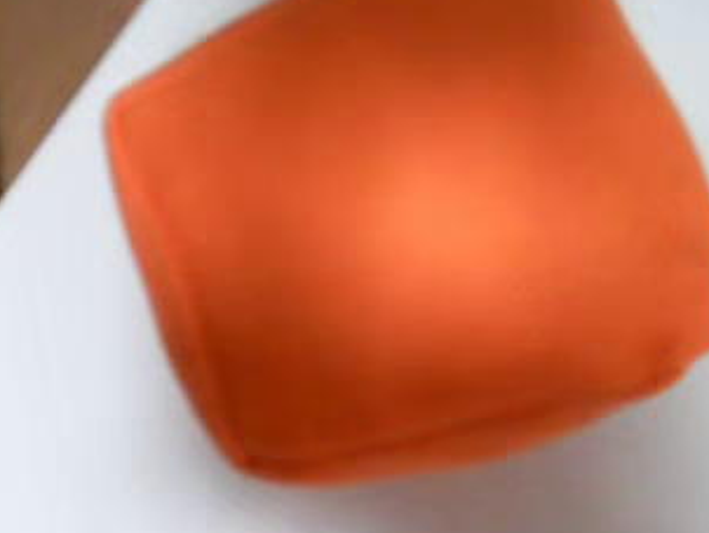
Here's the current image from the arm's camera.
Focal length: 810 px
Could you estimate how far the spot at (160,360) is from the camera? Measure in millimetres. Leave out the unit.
171
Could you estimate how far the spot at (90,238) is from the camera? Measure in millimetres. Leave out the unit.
170
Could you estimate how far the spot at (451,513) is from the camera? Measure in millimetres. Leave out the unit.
170
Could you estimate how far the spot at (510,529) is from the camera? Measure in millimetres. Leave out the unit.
170
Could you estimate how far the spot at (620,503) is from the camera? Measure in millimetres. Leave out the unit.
169
